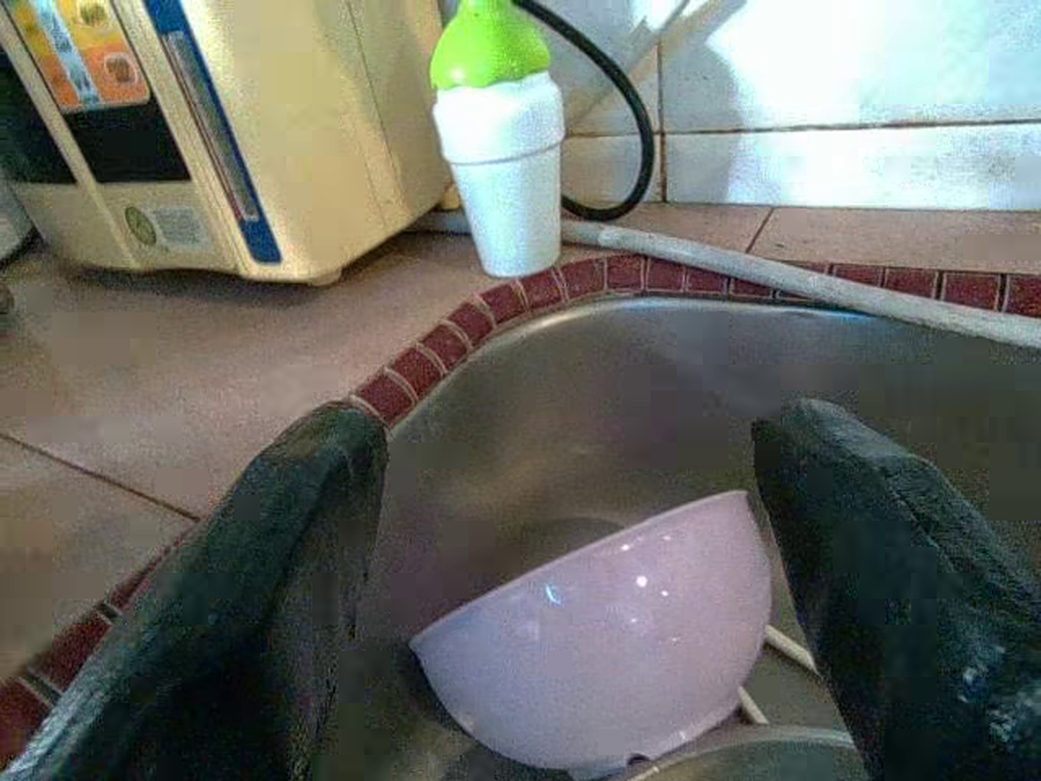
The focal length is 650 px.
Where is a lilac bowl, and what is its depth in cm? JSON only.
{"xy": [610, 628], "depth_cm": 19.4}
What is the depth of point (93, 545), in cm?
18.8
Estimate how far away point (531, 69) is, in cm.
24.9
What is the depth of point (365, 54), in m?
0.28
